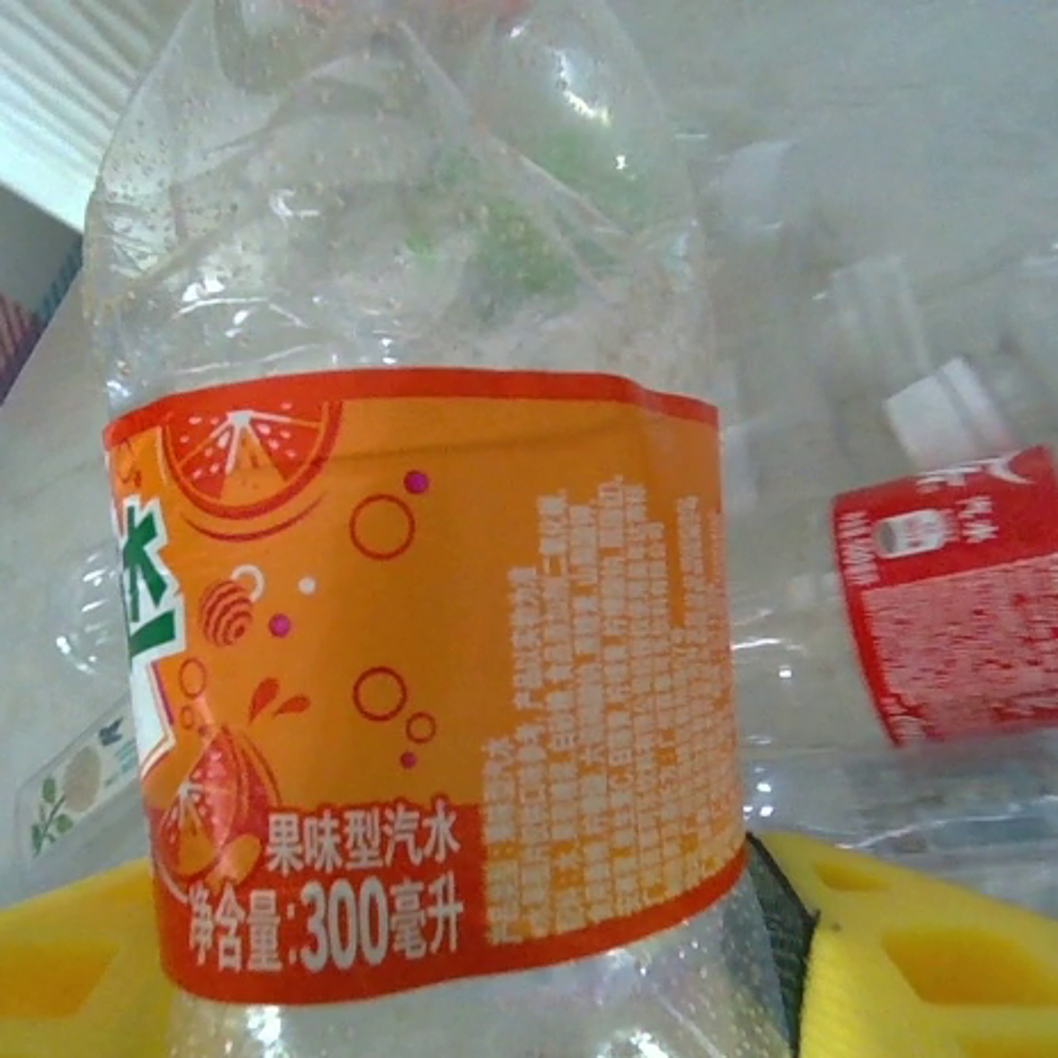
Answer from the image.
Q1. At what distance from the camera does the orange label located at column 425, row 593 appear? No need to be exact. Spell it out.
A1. six centimetres

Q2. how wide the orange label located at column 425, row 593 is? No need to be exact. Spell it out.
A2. five centimetres

